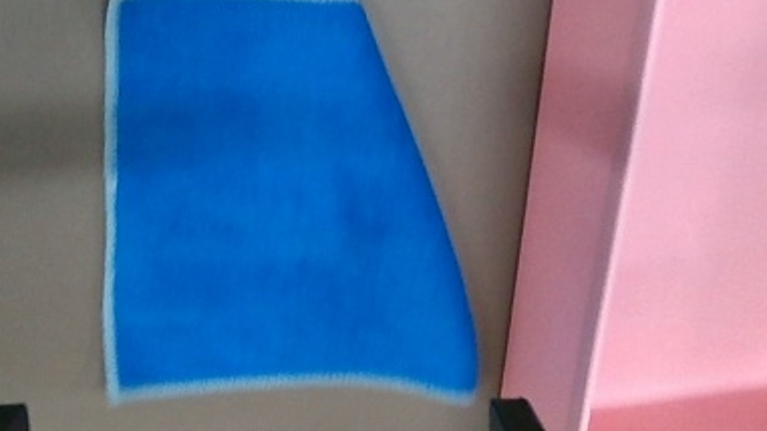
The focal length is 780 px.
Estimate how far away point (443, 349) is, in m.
0.474
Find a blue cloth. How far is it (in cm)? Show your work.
Location: (280, 250)
Edge pixels: (107, 193), (433, 193)
Size in pixels = 433 - 107 = 326 px
Real size: about 17.6 cm
Distance = focal length * real size / size in pixels = 780 * 17.6 / 326 = 42.1 cm
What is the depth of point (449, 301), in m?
0.463
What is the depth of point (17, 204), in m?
0.389
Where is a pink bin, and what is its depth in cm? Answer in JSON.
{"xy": [733, 345], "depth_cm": 52.2}
